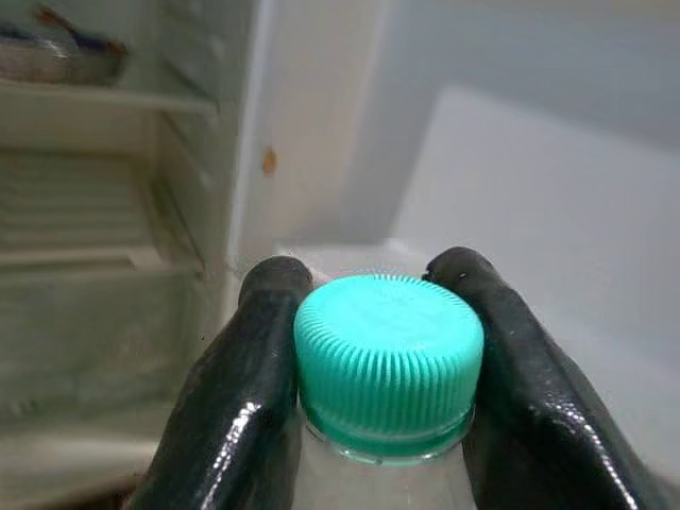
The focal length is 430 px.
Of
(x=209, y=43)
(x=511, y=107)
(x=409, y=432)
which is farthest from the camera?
(x=209, y=43)

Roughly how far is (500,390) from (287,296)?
38 millimetres

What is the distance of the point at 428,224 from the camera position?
10.36 inches

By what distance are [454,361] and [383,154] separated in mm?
215

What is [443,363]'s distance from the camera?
60 mm

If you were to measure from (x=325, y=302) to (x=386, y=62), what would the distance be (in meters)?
0.21

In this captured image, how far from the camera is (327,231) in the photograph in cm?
25.4

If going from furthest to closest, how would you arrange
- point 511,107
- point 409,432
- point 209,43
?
point 209,43 → point 511,107 → point 409,432

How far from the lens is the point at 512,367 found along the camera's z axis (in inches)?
2.43

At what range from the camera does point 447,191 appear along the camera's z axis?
254 millimetres

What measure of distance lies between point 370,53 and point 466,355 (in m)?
0.22

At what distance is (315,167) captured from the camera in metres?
0.25

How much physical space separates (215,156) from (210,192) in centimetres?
4.0

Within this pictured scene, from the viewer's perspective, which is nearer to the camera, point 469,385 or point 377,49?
point 469,385

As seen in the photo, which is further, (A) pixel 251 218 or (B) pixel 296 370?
(A) pixel 251 218

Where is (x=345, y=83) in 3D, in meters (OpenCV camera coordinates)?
(0.001, -0.097, 0.241)

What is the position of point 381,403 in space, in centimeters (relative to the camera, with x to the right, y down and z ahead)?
(0.5, 2.1, 6.0)

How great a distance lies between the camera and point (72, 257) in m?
0.42

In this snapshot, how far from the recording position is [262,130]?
22.1 centimetres

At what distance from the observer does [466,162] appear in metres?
0.24

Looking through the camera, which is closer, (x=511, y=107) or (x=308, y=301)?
(x=308, y=301)

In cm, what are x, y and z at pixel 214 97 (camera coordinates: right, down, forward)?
(-12.2, -14.7, 39.5)

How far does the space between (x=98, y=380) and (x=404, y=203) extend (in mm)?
461
